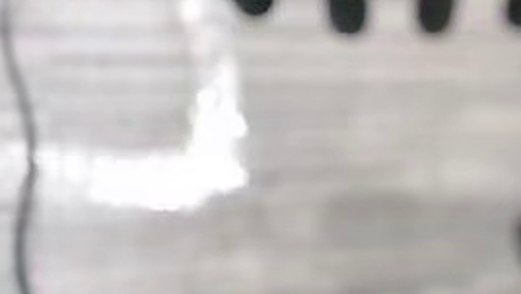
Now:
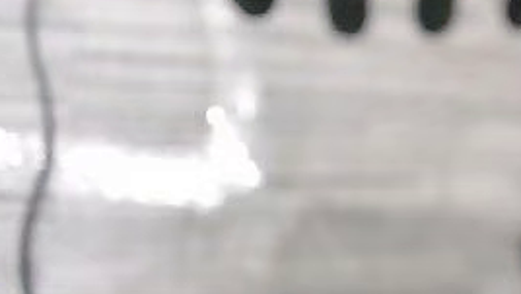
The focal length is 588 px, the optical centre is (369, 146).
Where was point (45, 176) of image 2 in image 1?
[29, 184]
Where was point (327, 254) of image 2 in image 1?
[316, 248]
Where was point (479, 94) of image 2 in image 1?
[467, 77]
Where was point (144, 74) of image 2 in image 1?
[123, 76]
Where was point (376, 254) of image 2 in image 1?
[365, 245]
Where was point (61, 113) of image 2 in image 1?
[41, 120]
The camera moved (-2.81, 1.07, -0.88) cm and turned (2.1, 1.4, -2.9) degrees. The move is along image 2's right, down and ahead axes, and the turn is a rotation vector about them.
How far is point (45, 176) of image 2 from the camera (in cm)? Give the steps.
Match in image 1: (29, 184)
Lens distortion: small
With the camera's turn undone = (29, 184) rotated by (-2.1, -1.4, 2.9) degrees = (7, 188)
Disparity in x = 7 − 45 = -38 px
Pixels from centre = 7 − 369 = -362 px
Depth = (focal length × move right − pixels from centre × move ahead) / disparity = (588 × (-2.81) − (-362) × (-0.88)) / (-38) = (-1652.28 − 318.56) / (-38) = -1970.84 / (-38) = 51.9 cm
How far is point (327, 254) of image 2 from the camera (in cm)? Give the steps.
Match in image 1: (316, 248)
Lens distortion: small
With the camera's turn undone = (316, 248) rotated by (-2.1, -1.4, 2.9) degrees = (295, 267)
Disparity in x = 295 − 327 = -32 px
Pixels from centre = 295 − 369 = -74 px
Depth = (focal length × move right − pixels from centre × move ahead) / disparity = (588 × (-2.81) − (-74) × (-0.88)) / (-32) = (-1652.28 − 65.12) / (-32) = -1717.4 / (-32) = 53.7 cm
